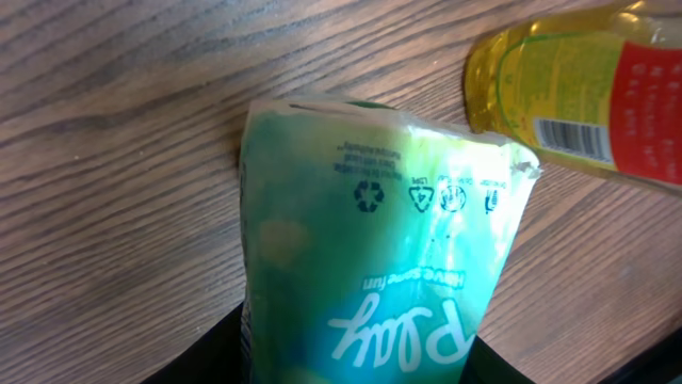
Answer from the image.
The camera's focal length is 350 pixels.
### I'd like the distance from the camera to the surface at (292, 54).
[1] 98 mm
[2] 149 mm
2

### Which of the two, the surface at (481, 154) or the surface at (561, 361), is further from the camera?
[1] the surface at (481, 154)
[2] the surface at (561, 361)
2

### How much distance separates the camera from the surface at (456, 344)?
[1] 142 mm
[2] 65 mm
2

